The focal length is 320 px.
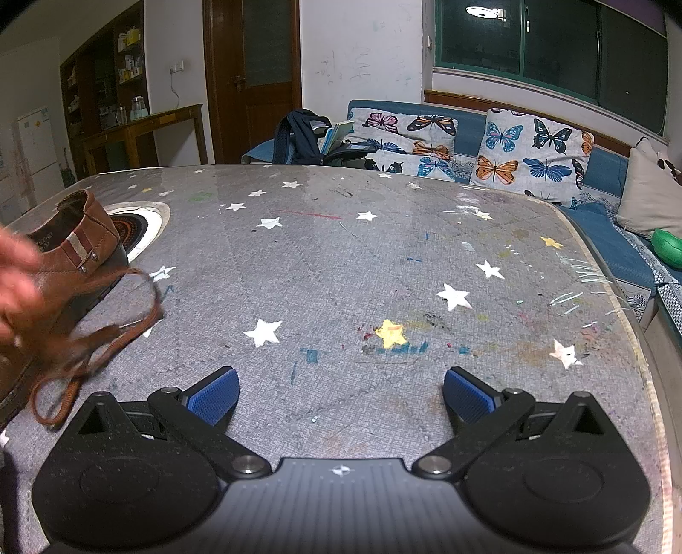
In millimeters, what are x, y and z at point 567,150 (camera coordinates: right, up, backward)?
(1093, 700, -1118)

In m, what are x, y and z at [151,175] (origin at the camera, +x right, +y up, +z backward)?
(-0.384, 0.243, -0.524)

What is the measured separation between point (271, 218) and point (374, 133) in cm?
141.0

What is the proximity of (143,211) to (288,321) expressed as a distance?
328 mm

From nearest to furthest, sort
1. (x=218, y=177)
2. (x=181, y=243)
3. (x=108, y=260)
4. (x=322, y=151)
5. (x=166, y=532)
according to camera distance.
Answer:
(x=166, y=532) < (x=108, y=260) < (x=181, y=243) < (x=218, y=177) < (x=322, y=151)

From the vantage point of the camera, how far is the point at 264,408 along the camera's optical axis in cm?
14.0

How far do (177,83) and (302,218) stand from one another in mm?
2662

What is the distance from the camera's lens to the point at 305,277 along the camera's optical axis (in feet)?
0.738

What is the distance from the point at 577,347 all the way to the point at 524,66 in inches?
97.58

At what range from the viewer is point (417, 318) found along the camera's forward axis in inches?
7.46

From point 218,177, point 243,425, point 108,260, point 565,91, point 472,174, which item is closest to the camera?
point 243,425

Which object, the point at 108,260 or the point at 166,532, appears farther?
the point at 108,260

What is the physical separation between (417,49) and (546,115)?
100.9 cm

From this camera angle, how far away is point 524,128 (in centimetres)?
118.5

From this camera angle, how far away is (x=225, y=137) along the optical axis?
2148mm

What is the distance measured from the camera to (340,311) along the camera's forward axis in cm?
19.6

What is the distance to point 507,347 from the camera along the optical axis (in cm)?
16.7

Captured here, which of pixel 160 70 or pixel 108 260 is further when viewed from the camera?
pixel 160 70

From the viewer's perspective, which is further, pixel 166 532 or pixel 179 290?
pixel 179 290

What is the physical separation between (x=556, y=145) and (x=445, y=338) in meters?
1.558

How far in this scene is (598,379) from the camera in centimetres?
14.0

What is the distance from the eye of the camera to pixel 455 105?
1.533 m

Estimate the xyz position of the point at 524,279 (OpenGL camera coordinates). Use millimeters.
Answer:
(147, 13, -222)
